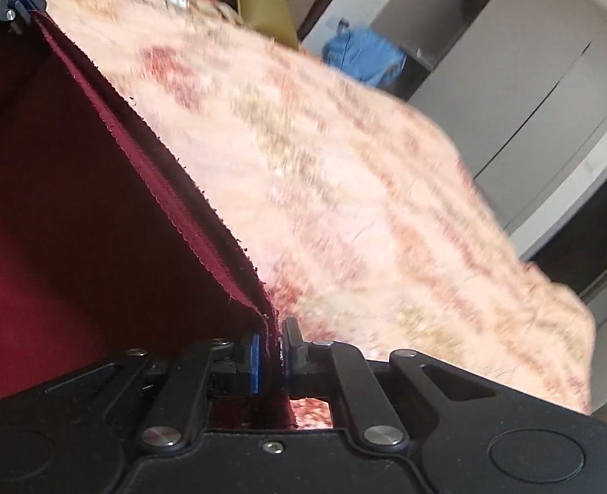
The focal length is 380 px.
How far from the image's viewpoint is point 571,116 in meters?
2.06

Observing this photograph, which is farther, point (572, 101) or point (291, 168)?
point (572, 101)

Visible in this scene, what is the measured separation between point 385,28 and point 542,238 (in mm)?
2008

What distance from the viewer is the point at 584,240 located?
3.20 meters

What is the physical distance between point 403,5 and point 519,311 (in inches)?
106.12

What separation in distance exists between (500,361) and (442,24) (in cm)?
333.4

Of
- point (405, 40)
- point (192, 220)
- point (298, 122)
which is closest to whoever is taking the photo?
point (192, 220)

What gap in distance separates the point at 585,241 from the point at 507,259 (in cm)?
306.7

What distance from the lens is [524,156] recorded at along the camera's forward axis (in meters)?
2.33

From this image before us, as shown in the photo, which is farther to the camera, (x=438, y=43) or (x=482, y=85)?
(x=438, y=43)

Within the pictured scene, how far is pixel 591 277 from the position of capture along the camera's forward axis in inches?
126.10

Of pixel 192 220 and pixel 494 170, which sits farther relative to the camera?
pixel 494 170

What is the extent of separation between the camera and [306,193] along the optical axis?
572 millimetres

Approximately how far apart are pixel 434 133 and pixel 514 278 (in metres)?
0.78

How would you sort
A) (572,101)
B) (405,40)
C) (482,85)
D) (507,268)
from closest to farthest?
(507,268) < (572,101) < (482,85) < (405,40)

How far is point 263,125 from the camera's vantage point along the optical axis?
634 mm

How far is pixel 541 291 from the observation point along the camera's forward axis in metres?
1.16

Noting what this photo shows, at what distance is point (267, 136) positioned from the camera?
0.62 m

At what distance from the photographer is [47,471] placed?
0.135ft

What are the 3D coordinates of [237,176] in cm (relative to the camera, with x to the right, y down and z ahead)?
(-8.6, -9.4, 49.2)

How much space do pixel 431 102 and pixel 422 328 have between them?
268.0 cm

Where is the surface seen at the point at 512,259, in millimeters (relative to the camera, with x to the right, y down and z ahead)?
(746, 50, 1205)

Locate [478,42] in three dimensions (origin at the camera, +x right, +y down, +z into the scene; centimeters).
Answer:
(138.1, -154.7, 239.6)
